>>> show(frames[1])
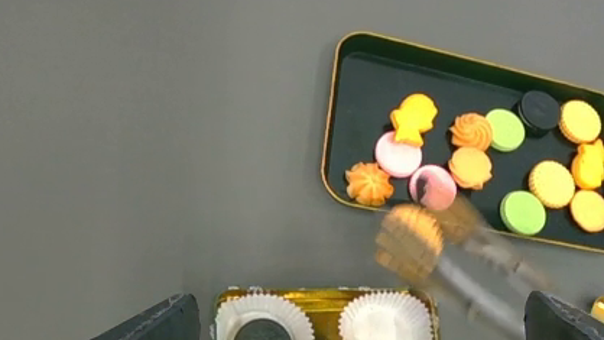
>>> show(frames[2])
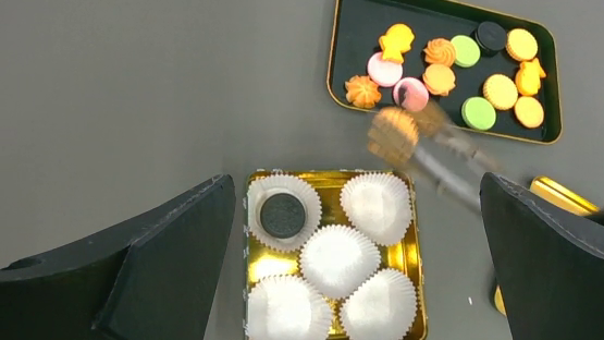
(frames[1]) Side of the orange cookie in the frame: right.
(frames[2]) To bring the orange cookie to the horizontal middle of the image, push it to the left.
